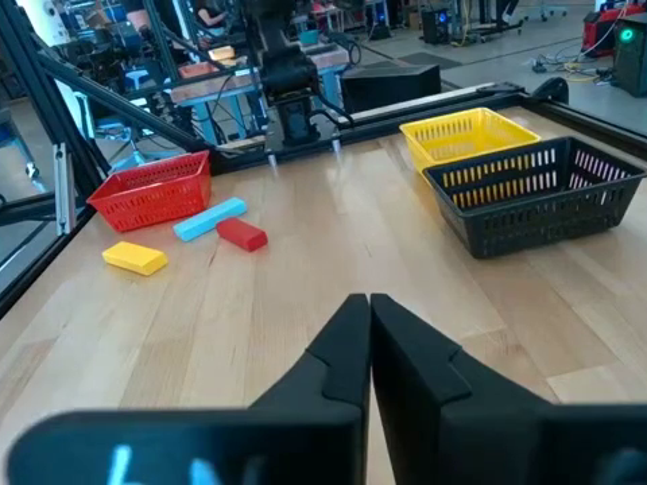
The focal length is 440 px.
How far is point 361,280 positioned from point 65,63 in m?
0.571

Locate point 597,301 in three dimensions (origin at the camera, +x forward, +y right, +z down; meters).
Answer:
(0.292, 0.187, 0.040)

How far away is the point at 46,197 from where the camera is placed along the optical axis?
0.771 metres

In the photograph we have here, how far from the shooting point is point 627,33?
10.386 ft

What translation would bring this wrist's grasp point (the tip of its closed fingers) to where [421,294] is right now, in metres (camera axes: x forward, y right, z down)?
(0.238, 0.066, 0.024)

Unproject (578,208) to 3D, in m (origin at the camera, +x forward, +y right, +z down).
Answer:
(0.342, 0.204, -0.027)

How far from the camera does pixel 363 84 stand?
106.57 inches

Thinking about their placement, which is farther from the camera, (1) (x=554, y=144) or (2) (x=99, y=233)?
(2) (x=99, y=233)

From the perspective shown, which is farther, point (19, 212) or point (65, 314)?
point (19, 212)

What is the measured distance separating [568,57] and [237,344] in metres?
5.042

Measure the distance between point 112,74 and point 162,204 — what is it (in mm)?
1649

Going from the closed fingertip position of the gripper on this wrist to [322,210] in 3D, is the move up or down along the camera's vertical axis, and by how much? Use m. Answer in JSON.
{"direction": "up", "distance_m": 0.055}

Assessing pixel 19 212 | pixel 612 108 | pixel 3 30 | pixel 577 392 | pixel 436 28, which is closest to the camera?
pixel 577 392

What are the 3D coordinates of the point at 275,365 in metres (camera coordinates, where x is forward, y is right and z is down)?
(0.313, -0.034, 0.088)

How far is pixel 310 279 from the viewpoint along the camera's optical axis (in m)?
0.400

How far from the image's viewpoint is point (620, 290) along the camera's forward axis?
29.7 cm

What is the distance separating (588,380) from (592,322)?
5.1 centimetres

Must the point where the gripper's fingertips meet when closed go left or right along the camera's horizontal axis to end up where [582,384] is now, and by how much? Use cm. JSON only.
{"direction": "right", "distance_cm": 13.2}

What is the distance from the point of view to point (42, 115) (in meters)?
0.656

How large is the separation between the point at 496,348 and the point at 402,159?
1.252ft

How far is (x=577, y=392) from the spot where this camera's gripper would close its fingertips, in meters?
0.191

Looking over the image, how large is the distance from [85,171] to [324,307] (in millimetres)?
547

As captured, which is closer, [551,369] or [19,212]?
[551,369]

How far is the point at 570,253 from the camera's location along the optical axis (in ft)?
1.141

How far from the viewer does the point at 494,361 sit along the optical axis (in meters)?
0.268

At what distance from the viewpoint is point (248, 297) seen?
1.303 feet

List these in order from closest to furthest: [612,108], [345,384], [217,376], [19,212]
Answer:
[345,384]
[217,376]
[19,212]
[612,108]
